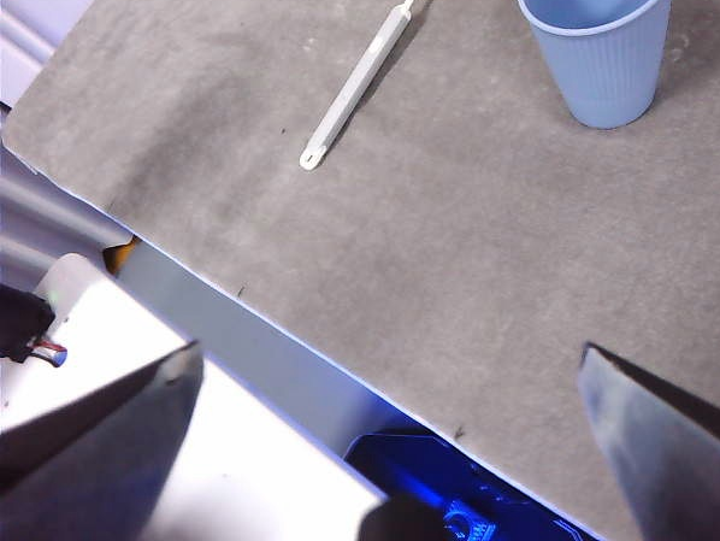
In gripper coordinates, how is the brush near x=367, y=71 offset from the fingertips? Report lengths in metres. Return JSON. Use signs: + is right and down and forward. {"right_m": -0.023, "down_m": -0.046, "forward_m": 0.384}
Compute the displacement from the fingertips to the cup near x=598, y=37 in the end-effector frame. Report lengths in metres. Return JSON. Count right and down and forward as positive. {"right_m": 0.107, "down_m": -0.073, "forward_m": 0.190}
